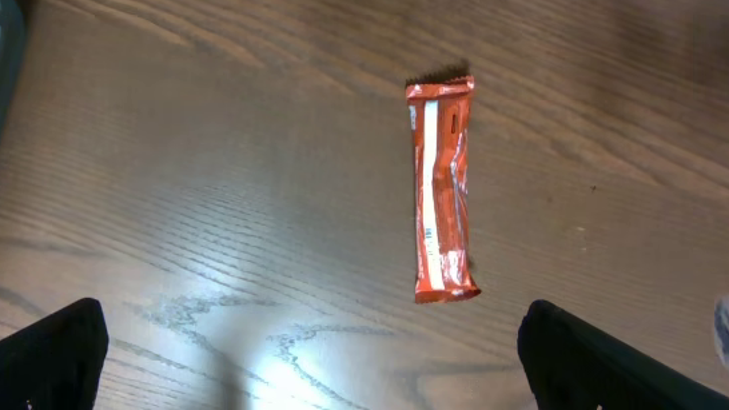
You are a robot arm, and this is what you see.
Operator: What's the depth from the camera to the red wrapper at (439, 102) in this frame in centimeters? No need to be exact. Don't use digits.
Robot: Thirty-four centimetres
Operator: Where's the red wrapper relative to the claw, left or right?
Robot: Right
